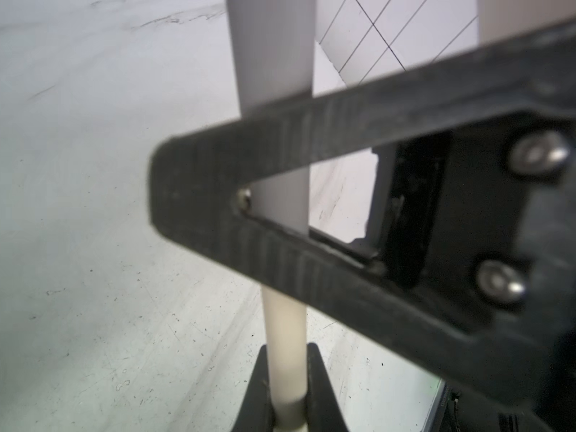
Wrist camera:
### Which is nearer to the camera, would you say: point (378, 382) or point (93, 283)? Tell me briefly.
Looks like point (93, 283).

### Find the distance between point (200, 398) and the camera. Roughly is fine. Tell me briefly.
20 centimetres or so.

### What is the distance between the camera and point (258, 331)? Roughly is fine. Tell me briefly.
It's about 24 centimetres away.

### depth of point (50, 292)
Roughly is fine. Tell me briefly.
I'd say 18 centimetres.

